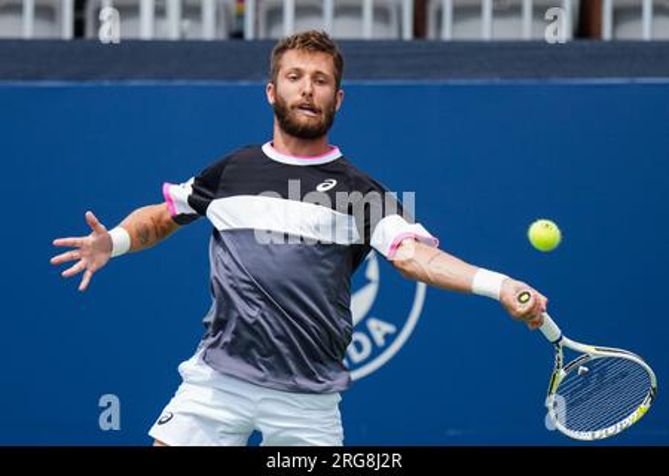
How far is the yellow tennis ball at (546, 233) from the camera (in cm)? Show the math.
Opposite edges: (526, 235), (562, 235)
True size ~ 11.7 cm
Apparent size = 562 - 526 = 36 px
Focal length ~ 3150 px
Distance from the camera = focal length * true size / apparent size = 3150 * 11.7 / 36 = 1023.8 cm
